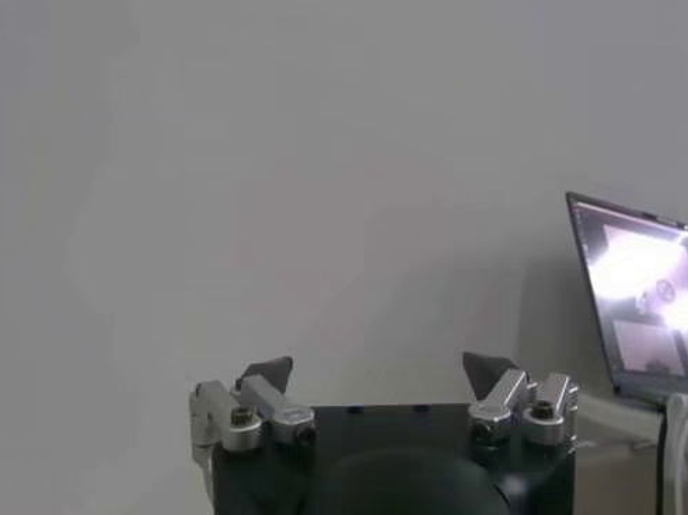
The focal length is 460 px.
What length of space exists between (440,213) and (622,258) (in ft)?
0.762

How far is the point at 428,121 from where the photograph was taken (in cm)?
60.2

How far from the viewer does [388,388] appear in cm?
57.4

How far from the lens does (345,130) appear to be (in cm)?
57.5

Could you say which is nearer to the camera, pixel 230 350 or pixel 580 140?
pixel 230 350

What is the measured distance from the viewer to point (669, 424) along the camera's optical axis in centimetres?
34.2

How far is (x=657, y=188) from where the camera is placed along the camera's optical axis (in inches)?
27.40

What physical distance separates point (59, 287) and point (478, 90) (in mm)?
563

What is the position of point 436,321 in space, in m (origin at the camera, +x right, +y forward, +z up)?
(0.121, 0.596, -0.083)

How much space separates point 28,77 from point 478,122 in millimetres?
526

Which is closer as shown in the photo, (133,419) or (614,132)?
(133,419)

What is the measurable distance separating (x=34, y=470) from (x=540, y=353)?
24.19 inches

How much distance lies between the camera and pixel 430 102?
1.976ft

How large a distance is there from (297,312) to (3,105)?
1.230ft

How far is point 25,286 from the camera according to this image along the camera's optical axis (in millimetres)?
494

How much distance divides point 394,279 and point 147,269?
289 millimetres

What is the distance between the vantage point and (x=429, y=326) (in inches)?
23.34

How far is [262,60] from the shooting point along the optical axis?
0.548 meters

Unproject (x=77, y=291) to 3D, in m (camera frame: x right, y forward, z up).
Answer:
(-0.283, 0.505, -0.037)

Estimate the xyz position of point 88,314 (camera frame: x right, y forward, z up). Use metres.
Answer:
(-0.273, 0.506, -0.061)

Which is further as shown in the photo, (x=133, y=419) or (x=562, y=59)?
(x=562, y=59)
